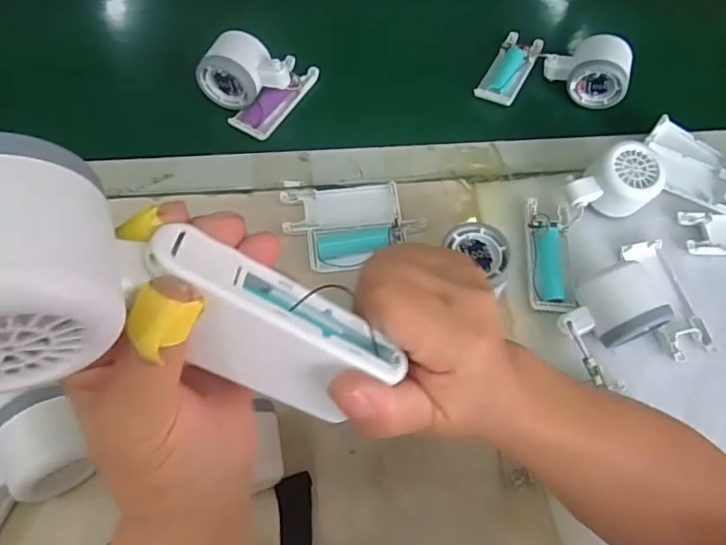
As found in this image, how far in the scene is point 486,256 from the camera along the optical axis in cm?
43.2

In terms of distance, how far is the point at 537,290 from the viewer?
1.524 feet

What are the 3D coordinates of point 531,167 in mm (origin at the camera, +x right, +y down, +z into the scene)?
(166, -104, 527)

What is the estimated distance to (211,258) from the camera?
18.5 cm

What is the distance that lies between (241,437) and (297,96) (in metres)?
0.401

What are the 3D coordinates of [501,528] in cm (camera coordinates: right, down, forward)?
(9.8, 17.9, 40.2)

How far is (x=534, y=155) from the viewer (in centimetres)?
52.4

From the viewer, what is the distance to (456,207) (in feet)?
1.640

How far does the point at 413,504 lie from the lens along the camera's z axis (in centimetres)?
41.1

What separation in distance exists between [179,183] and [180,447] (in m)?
0.355

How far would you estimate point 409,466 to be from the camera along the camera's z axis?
418 mm

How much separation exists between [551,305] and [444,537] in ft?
0.635

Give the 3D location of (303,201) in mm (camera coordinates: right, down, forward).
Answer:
(-53, -65, 490)

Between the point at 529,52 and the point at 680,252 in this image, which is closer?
the point at 680,252

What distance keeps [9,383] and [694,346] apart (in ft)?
1.559

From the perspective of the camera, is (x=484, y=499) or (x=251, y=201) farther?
(x=251, y=201)

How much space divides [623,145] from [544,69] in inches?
6.04

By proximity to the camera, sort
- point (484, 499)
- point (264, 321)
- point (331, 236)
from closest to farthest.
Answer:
point (264, 321) < point (484, 499) < point (331, 236)

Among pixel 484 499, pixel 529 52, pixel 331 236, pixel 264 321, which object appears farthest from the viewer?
pixel 529 52

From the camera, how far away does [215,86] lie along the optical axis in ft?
1.713

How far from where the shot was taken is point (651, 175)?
45.8 cm

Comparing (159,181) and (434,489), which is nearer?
(434,489)

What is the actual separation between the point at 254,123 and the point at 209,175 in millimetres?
67
